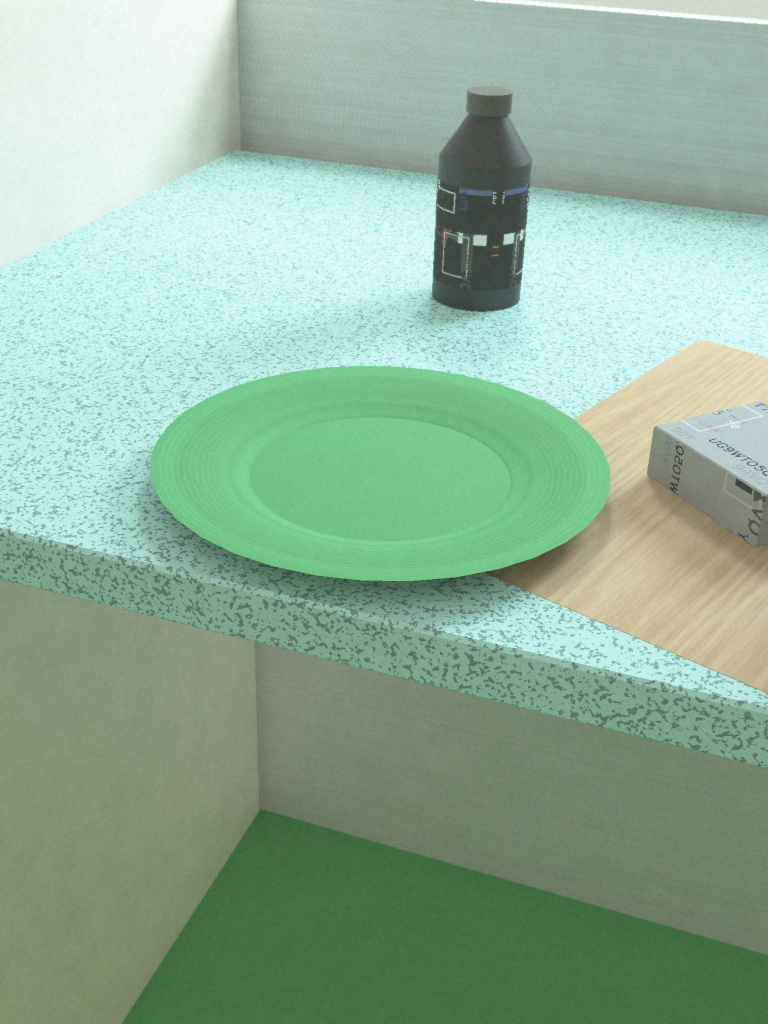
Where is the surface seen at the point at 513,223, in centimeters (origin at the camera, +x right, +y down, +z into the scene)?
(8.7, -19.3, 83.2)

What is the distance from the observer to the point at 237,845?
5.307 ft

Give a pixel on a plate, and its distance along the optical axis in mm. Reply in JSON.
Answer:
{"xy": [380, 473], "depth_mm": 638}

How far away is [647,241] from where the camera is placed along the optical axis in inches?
39.60

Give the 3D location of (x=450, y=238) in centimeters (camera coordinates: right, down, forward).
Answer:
(4.5, -18.5, 83.9)

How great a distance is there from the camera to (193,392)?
0.73 m

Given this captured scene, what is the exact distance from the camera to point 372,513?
0.60m

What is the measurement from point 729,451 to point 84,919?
898 mm

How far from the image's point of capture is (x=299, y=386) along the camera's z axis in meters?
0.71

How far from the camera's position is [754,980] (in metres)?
1.46

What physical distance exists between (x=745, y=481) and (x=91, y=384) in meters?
0.38

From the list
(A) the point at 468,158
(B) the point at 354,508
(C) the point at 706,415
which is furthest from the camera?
(A) the point at 468,158

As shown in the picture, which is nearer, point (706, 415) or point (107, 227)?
point (706, 415)

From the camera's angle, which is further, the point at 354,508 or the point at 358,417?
the point at 358,417

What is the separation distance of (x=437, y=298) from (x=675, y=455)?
29.1 cm

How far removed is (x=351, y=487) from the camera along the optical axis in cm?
62.4

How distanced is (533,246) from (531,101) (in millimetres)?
208

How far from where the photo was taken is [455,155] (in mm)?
816
